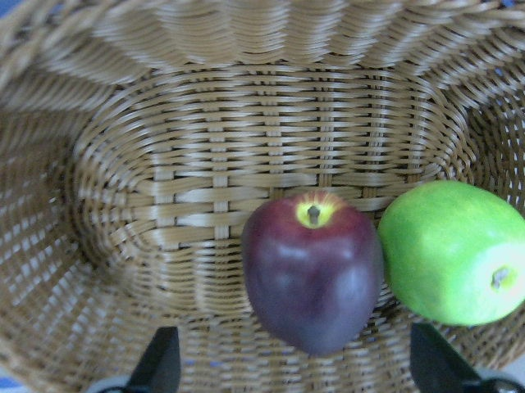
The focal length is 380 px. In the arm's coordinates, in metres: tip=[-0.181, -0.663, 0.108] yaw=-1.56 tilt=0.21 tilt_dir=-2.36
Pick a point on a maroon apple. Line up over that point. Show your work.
Maroon apple: pixel (311, 274)
Going straight down, the gripper lands at: (280, 300)
Offset right in the image ≈ 0.014 m
Offset up in the image ≈ 0.014 m
Image right, in the arm's axes = (cos(yaw), sin(yaw)) = (cos(-1.56), sin(-1.56)) = (0.011, -1.000)
Image up, in the arm's axes = (-sin(yaw), cos(yaw)) = (1.000, 0.011)
Move = offset right × image right + offset up × image up = 0.014 × (0.011, -1.000) + 0.014 × (1.000, 0.011) = (0.014, -0.014) m
Target = tip + move = (-0.181, -0.663) + (0.014, -0.014) = (-0.167, -0.677) m
Length of the move = √(0.014² + (-0.014)²) = 0.01980 m
Lined up before moving (within 0.02 m)? 0.01980 < 0.02, so yes
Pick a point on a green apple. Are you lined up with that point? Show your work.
Green apple: pixel (456, 249)
Going straight down, the gripper lands at: (280, 300)
Offset right in the image ≈ 0.092 m
Offset up in the image ≈ 0.020 m
Image right, in the arm's axes = (cos(yaw), sin(yaw)) = (cos(-1.56), sin(-1.56)) = (0.011, -1.000)
Image up, in the arm's axes = (-sin(yaw), cos(yaw)) = (1.000, 0.011)
Move = offset right × image right + offset up × image up = 0.092 × (0.011, -1.000) + 0.020 × (1.000, 0.011) = (0.021, -0.092) m
Target = tip + move = (-0.181, -0.663) + (0.021, -0.092) = (-0.160, -0.755) m
Length of the move = √(0.021² + (-0.092)²) = 0.094 m
Lined up (within 0.02 m)? 0.094 ≥ 0.02, so no
